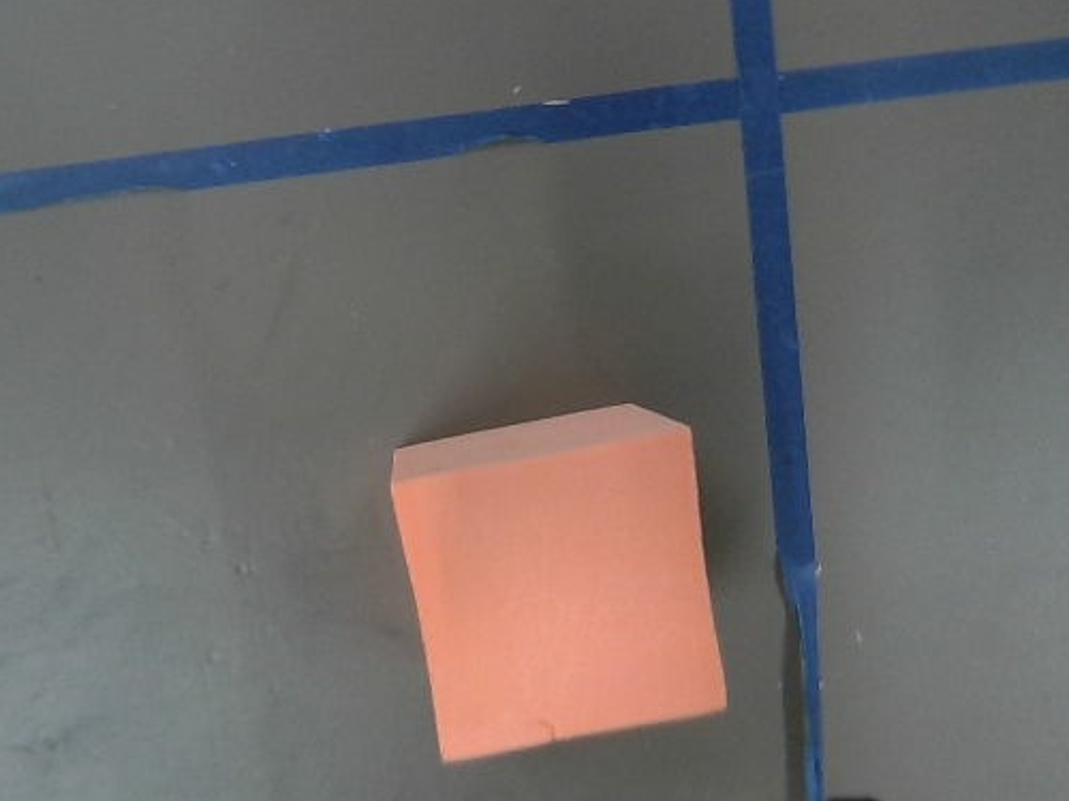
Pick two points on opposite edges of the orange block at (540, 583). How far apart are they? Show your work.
Physical size ≈ 5.9 cm
Endpoints: (416, 607), (703, 552)
Size in pixels = √((703 − 416)² + (607 − 552)²) = 292 px
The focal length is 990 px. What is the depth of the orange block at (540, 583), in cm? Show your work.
Distance from the camera = focal length × physical size / size in pixels = 990 × 5.9 / 292 = 20.0 cm
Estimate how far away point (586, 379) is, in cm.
25.2
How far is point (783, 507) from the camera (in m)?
0.258
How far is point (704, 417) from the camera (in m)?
0.254
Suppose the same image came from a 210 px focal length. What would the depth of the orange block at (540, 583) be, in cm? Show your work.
Distance from the camera = focal length × physical size / size in pixels = 210 × 5.9 / 292 = 4.2 cm
